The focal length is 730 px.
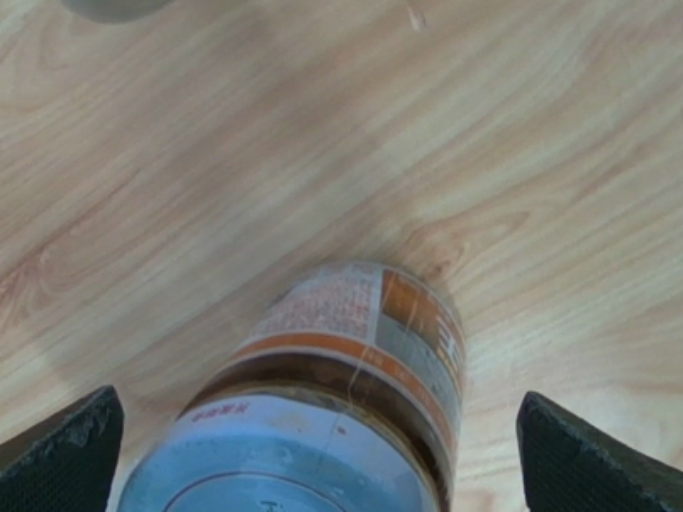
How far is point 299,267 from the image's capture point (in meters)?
0.21

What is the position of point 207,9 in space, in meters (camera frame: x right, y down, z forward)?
(-0.035, -0.064, 0.196)

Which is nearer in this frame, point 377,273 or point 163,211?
point 377,273

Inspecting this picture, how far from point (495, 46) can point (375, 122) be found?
3.5 centimetres

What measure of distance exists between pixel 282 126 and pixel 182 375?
0.285ft

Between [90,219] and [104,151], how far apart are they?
2.2 cm

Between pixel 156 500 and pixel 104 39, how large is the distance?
0.13m

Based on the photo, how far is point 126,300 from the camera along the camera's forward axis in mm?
228

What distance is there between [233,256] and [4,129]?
7.9 cm

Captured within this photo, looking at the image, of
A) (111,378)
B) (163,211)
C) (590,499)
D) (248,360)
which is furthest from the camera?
(111,378)

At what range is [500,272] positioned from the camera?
20.0 centimetres

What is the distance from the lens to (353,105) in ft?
0.64

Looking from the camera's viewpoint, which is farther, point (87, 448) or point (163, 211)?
point (163, 211)

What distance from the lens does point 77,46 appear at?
0.677 ft

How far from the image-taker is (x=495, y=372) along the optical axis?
0.21 m

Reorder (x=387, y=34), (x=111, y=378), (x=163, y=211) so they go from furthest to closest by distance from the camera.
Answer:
1. (x=111, y=378)
2. (x=163, y=211)
3. (x=387, y=34)

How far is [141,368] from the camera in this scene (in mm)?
234

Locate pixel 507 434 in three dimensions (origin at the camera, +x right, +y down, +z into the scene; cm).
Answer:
(4.9, 5.3, 21.4)

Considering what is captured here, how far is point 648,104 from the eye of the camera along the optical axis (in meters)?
0.18

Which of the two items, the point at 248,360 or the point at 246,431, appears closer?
the point at 246,431

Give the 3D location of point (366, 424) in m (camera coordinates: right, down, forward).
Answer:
(0.004, 0.030, 0.128)

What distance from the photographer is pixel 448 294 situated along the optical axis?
20.5 centimetres
